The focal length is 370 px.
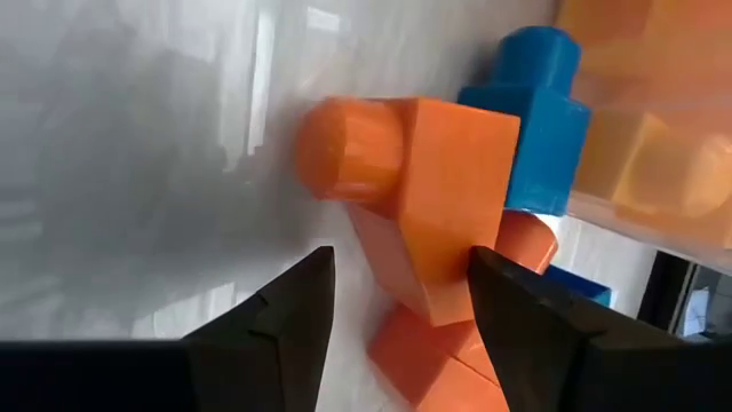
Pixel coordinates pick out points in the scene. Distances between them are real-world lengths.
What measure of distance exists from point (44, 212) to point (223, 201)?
3.8 centimetres

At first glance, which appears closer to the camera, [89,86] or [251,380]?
[251,380]

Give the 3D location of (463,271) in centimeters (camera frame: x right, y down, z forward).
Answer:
(2.8, 1.9, 10.4)

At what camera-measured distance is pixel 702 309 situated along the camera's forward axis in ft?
0.795

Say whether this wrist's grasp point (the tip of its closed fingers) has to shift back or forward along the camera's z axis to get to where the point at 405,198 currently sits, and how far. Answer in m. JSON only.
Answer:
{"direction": "back", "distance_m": 0.021}

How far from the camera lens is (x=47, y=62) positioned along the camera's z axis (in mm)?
76

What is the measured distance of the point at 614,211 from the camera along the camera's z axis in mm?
127

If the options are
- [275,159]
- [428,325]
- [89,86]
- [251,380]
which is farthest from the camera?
[428,325]

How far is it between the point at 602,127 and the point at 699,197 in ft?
0.116

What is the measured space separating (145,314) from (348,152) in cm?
6.8

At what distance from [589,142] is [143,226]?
0.141 metres

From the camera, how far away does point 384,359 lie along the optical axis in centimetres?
13.2

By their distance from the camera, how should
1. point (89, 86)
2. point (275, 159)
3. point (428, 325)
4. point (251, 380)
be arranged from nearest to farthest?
point (251, 380) → point (89, 86) → point (275, 159) → point (428, 325)

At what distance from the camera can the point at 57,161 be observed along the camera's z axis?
3.18 inches

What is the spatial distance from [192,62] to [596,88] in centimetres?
13.0

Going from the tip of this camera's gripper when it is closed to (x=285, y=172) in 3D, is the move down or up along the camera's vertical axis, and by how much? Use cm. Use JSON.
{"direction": "up", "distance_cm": 2.8}

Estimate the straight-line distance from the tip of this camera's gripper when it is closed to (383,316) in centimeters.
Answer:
3.5

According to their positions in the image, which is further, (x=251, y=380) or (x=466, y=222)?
(x=466, y=222)

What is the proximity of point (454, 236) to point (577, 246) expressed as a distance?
124 mm

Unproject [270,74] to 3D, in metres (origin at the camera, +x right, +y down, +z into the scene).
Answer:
(-0.025, -0.034, 0.098)

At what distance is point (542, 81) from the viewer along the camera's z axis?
0.114 metres

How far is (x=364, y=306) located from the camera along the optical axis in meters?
0.130

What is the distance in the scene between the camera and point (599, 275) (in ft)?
0.674

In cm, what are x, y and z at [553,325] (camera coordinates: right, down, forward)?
(3.4, 2.2, 6.6)

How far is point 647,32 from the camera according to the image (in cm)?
11.8

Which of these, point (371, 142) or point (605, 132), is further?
point (605, 132)

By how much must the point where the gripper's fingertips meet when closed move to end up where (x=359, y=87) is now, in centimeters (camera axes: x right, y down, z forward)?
(-1.2, -5.3, 0.2)
